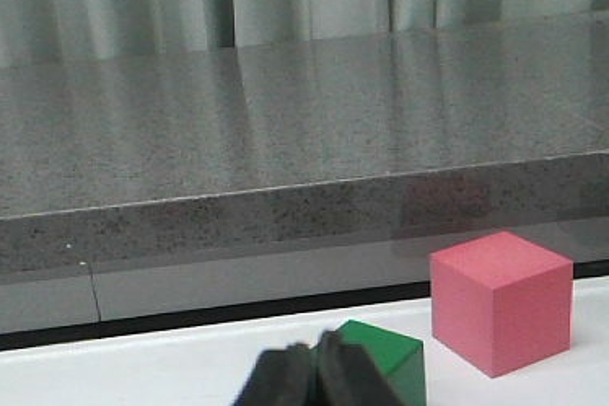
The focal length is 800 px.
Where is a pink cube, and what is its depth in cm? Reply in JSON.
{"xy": [502, 289], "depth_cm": 45.2}
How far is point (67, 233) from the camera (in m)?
0.53
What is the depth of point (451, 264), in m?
0.48
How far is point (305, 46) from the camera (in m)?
1.10
